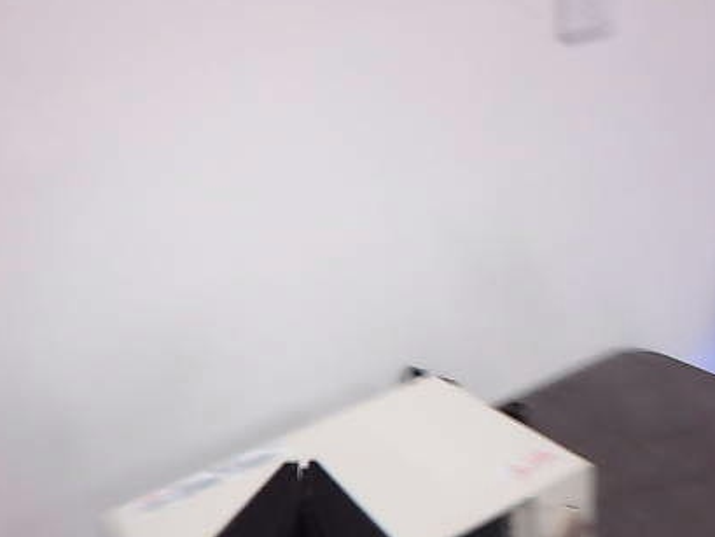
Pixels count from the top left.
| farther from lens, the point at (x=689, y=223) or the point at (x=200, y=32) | the point at (x=689, y=223) |
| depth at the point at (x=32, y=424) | 0.770 meters |
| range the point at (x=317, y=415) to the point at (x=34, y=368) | 0.352 meters |
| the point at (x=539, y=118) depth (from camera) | 1.041 meters |
